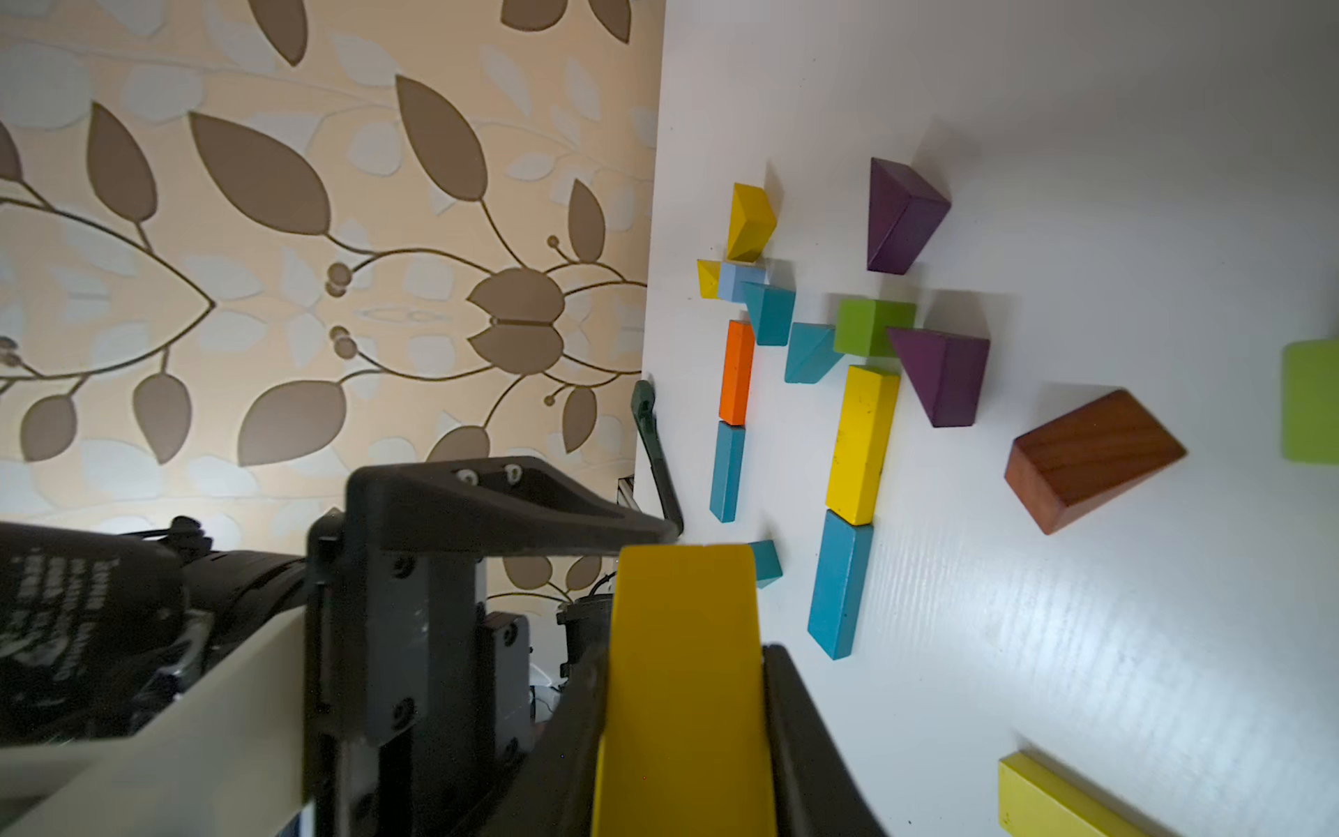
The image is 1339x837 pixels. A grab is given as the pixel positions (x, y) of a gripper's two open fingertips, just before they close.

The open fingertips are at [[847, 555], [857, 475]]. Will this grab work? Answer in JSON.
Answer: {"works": false, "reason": "too_narrow"}

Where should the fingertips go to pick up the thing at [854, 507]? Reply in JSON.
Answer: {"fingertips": [[822, 496], [889, 538]]}

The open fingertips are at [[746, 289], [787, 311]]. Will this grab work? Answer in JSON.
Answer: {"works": false, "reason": "finger_hits_object"}

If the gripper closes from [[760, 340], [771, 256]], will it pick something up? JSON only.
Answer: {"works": true}

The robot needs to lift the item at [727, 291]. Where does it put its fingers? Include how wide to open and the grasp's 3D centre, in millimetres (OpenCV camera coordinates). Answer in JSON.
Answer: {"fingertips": [[737, 312], [751, 250]], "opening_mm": 50, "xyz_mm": [55, -102, 402]}

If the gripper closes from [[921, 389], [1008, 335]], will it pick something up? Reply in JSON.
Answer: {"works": true}

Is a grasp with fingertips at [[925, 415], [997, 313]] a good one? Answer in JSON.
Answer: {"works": true}

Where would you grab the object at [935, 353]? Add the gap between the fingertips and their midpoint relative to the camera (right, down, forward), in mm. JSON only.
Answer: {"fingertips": [[931, 297], [971, 449]], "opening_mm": 74, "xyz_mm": [133, -18, 232]}

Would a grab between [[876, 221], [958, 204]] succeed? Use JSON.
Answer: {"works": true}

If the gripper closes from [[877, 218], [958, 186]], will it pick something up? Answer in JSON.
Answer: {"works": true}

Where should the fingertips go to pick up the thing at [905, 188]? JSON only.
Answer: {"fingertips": [[863, 270], [963, 189]]}

